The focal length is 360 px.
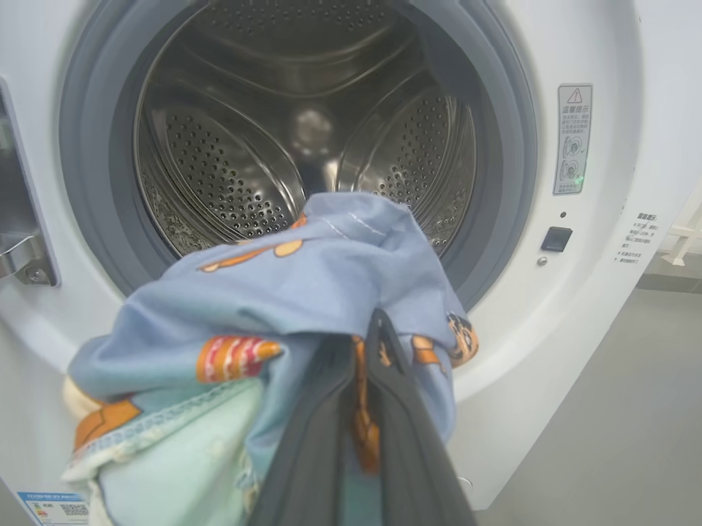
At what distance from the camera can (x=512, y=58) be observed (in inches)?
8.45

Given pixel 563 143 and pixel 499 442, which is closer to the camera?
pixel 563 143

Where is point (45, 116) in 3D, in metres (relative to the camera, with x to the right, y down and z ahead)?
(-0.183, -0.088, 0.213)

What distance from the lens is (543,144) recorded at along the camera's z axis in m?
0.25

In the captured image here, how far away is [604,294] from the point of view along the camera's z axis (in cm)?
30.4

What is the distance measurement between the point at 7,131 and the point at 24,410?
0.23 meters

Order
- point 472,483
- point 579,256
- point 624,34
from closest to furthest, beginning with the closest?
point 624,34 < point 579,256 < point 472,483

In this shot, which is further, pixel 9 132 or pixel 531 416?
pixel 531 416

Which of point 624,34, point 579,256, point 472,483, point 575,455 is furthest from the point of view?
point 575,455

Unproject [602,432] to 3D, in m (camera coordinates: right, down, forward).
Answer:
(0.498, 0.339, 0.681)

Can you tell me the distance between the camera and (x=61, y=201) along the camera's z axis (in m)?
0.24

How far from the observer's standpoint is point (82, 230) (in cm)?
24.8

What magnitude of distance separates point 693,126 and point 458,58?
0.17 m

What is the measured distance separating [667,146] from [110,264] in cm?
40.8

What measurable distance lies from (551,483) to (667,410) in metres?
0.42

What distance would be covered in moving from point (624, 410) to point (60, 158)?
100.7 centimetres

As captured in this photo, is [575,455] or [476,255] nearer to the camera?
[476,255]

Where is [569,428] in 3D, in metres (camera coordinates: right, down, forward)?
(0.428, 0.326, 0.681)

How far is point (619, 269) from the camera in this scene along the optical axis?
0.958 ft

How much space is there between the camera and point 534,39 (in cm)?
21.0

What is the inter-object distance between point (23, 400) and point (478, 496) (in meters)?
0.50

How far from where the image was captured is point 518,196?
0.27 m

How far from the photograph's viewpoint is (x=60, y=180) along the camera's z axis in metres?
0.23
